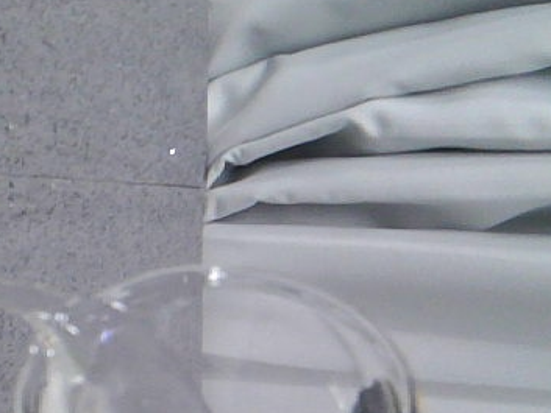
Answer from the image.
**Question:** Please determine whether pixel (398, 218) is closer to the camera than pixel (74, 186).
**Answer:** No

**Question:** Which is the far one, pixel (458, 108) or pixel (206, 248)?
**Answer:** pixel (206, 248)

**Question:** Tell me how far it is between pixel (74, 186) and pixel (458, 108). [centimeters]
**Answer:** 24.4

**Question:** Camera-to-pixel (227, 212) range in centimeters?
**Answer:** 58.8

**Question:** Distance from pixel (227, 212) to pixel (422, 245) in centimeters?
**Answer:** 15.4

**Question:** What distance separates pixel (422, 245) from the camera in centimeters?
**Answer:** 51.5

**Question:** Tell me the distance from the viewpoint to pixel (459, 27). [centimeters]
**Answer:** 51.4

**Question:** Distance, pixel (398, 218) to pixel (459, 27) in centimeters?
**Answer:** 13.1

